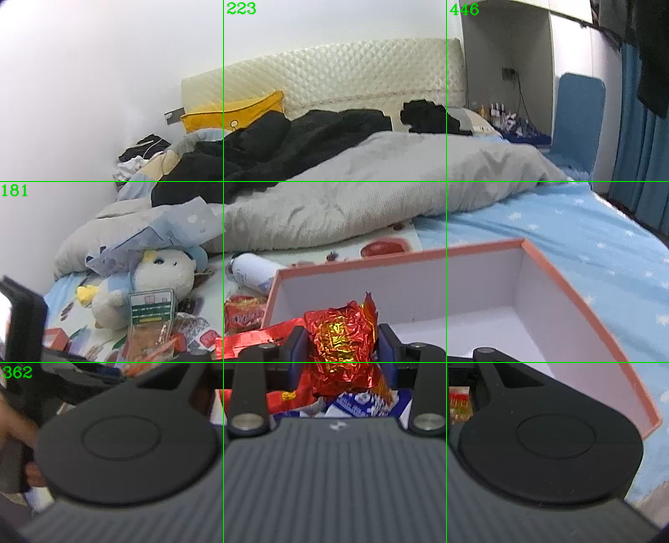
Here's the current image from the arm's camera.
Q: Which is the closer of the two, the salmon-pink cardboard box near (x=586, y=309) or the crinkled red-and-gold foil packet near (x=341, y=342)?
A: the crinkled red-and-gold foil packet
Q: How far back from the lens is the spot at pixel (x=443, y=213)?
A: 64.5 centimeters
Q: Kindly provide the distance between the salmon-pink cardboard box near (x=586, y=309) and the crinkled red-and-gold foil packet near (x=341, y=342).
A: 27.3 centimeters
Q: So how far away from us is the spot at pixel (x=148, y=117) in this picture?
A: 173.2 centimeters
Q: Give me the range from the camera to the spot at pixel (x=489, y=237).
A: 57.0 centimeters
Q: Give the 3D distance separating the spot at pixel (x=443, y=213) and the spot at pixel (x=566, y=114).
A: 139.0 centimeters
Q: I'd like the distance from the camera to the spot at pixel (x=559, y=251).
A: 49.0 centimeters
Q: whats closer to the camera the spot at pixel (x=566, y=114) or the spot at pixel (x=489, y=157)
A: the spot at pixel (x=489, y=157)
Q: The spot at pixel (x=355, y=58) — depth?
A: 157.4 centimeters
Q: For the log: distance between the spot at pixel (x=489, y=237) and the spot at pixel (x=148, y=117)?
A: 225.1 centimeters
